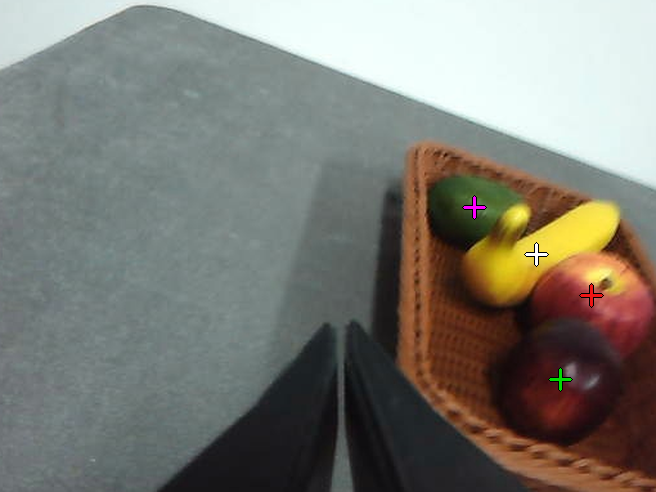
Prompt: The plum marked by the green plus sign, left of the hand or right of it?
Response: right

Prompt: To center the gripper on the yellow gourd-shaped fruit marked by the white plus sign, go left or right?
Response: right

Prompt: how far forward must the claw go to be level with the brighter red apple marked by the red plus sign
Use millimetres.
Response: 207

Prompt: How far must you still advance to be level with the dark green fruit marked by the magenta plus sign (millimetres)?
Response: 309

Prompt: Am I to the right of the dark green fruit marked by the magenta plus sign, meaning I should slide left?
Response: No.

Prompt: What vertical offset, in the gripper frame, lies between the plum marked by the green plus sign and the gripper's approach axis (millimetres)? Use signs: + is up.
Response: -117

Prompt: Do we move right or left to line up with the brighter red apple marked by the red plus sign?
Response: right

